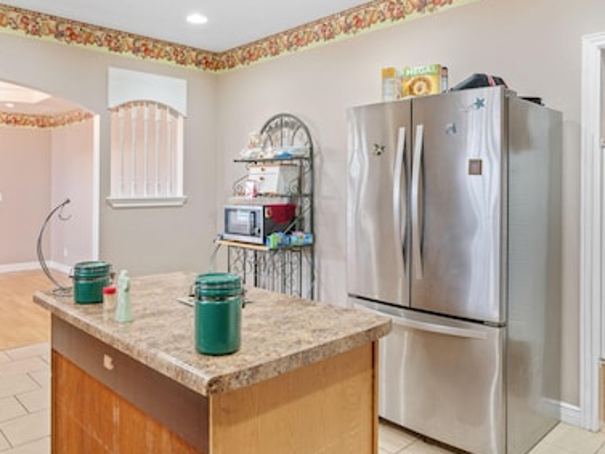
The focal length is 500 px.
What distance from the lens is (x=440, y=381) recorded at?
2.65 meters

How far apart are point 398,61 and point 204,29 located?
1786 millimetres

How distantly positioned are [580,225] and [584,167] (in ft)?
1.05

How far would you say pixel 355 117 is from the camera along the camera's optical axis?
2.99m

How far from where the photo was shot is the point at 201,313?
4.23 feet

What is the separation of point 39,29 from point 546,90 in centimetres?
375

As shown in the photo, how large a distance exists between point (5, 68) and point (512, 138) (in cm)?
366

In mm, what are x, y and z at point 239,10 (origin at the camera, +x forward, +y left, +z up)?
(3791, 490, 1696)

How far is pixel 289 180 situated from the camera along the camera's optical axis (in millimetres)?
4158

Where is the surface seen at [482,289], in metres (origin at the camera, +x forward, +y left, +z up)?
(2.44, -0.87, -0.30)

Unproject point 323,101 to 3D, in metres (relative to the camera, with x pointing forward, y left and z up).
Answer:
(4.09, -0.17, 1.05)

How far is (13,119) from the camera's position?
8.04 m

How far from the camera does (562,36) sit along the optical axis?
2776 mm

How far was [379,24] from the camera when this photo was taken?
11.9 feet

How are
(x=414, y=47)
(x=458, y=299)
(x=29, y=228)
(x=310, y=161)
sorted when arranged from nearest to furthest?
1. (x=458, y=299)
2. (x=414, y=47)
3. (x=310, y=161)
4. (x=29, y=228)

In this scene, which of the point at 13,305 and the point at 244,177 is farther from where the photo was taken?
the point at 13,305

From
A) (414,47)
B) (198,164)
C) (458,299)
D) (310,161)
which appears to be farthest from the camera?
(198,164)

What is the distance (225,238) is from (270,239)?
53 centimetres

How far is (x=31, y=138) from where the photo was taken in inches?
326

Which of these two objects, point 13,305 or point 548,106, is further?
point 13,305

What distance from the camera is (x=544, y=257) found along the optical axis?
8.97 ft

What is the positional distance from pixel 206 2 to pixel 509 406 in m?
3.27

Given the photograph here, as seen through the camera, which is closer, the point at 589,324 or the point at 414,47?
the point at 589,324
